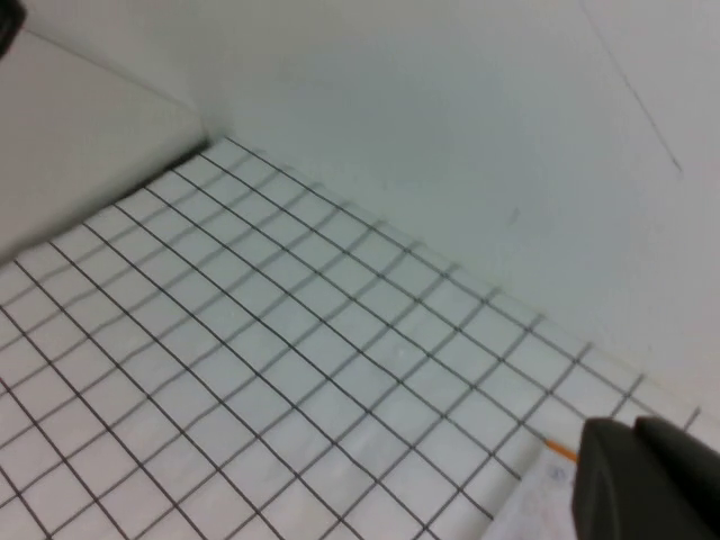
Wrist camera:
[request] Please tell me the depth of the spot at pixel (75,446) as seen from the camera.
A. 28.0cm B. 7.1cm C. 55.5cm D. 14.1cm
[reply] C
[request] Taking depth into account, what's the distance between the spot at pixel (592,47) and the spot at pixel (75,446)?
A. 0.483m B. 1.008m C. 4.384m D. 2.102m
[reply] A
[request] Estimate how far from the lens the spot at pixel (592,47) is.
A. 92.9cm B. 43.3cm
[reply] B
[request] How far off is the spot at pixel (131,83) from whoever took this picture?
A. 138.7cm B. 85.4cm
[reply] B
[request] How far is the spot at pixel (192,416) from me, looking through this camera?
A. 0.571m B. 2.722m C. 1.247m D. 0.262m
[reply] A
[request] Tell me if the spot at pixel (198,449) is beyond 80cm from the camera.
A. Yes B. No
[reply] B
